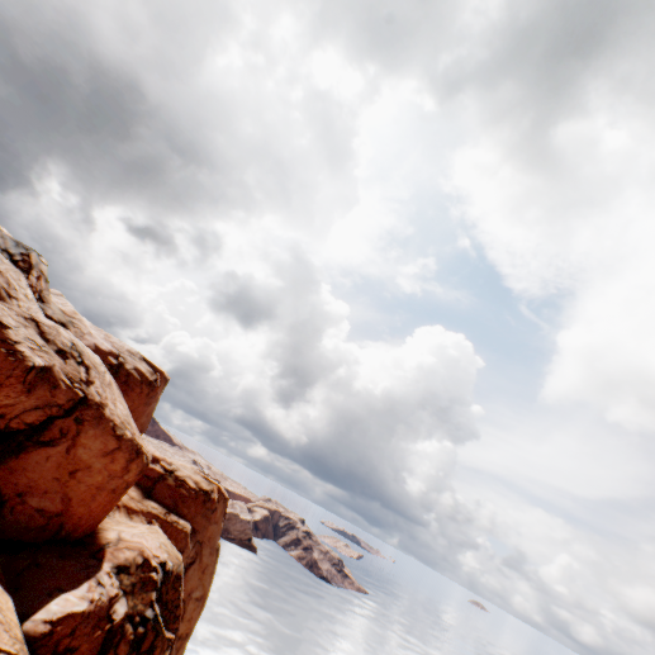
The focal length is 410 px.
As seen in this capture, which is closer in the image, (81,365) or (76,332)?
(81,365)

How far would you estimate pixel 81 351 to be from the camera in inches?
1203

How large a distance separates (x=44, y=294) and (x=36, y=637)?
23.2 m

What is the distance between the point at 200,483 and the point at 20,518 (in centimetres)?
2637

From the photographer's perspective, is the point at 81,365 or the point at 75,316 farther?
the point at 75,316

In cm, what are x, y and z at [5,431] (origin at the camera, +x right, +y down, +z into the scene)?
(-1934, 633, 2461)

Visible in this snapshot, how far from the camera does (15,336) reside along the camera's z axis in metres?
25.5

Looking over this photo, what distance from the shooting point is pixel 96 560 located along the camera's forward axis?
2757 centimetres

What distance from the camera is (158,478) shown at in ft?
154

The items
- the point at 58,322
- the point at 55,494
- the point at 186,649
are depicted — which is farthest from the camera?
the point at 186,649

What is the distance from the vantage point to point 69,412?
1084 inches

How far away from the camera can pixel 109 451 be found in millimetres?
30178

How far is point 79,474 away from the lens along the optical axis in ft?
93.5

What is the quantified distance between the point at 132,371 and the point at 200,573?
2795 cm

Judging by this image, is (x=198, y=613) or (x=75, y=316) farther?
(x=198, y=613)

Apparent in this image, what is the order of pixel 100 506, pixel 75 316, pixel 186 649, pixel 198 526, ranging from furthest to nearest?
pixel 186 649 → pixel 198 526 → pixel 75 316 → pixel 100 506

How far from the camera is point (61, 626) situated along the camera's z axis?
21.4m

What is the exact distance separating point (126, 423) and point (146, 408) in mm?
8690

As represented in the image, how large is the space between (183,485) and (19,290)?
29.3 metres

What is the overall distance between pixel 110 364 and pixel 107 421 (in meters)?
7.86

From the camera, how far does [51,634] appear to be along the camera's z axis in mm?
20887

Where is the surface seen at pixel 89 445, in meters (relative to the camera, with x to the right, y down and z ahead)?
(-16.92, 8.47, 28.97)

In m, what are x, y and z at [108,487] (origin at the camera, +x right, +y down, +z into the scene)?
(-16.27, 11.95, 30.20)
